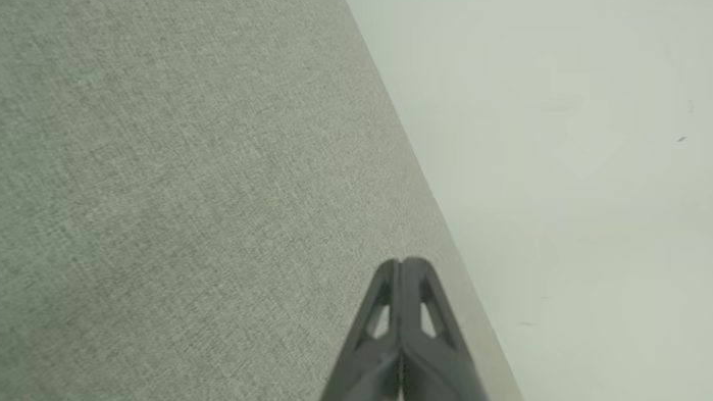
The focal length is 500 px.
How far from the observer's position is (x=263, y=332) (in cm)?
22.1

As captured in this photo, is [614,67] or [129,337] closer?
[129,337]

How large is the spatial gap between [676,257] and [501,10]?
378mm

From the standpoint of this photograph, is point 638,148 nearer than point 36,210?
No

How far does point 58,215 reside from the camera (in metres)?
0.166

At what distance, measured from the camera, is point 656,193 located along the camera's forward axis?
0.584 m

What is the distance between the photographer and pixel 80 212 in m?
0.173

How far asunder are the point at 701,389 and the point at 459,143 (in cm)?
49.4

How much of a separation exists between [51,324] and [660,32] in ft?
2.039

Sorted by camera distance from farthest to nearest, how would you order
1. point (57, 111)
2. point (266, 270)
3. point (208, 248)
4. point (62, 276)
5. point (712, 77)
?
1. point (712, 77)
2. point (266, 270)
3. point (208, 248)
4. point (57, 111)
5. point (62, 276)

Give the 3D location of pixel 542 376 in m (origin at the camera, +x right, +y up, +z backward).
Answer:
(0.276, -0.259, -0.689)

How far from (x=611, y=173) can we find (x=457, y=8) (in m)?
0.270

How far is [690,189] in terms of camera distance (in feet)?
1.882

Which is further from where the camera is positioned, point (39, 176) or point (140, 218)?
point (140, 218)

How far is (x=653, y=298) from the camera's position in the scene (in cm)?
61.9

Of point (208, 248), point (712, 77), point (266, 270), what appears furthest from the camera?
point (712, 77)

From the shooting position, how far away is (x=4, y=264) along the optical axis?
147 millimetres

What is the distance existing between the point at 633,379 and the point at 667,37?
455 mm

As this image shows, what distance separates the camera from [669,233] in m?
0.592

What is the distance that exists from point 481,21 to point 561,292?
1.184ft

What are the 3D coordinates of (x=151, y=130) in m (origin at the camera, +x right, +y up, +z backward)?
(-0.084, 0.028, -0.214)

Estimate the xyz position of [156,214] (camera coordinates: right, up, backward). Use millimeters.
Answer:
(-77, -6, -199)

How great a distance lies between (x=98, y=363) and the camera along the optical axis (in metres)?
0.158
